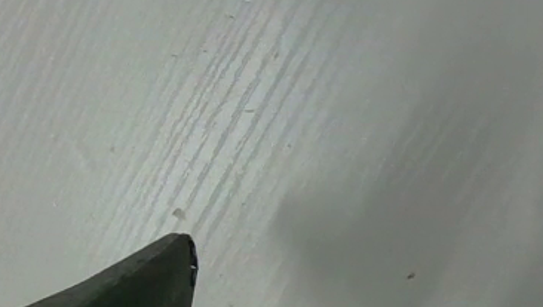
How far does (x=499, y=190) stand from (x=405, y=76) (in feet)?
0.13

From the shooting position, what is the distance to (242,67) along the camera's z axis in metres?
0.19

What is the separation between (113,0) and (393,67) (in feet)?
0.27

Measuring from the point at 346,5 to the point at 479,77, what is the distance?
0.137 ft

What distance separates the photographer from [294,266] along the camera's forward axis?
18.6 centimetres

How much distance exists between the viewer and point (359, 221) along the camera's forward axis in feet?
0.59

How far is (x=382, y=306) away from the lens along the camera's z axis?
0.18m

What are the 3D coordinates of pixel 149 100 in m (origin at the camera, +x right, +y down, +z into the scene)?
(-0.034, -0.015, 0.194)

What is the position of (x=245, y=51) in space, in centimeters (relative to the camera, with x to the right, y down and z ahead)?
(-0.6, -2.9, 18.5)

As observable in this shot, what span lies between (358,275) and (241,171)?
4.5cm

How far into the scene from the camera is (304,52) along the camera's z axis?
181 millimetres

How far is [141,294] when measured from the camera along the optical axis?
0.12 meters

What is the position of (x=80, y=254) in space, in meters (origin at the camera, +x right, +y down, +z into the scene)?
(-0.056, 0.031, 0.204)

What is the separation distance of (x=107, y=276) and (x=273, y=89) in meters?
0.08

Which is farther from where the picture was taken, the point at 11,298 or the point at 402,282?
the point at 11,298

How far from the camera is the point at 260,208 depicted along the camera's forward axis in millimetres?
187

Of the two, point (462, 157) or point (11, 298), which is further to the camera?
point (11, 298)

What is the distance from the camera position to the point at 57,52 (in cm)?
20.1

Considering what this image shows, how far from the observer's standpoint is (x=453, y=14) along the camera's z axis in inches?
6.65

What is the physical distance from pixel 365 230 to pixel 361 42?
0.173 ft

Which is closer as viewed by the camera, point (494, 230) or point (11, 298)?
point (494, 230)
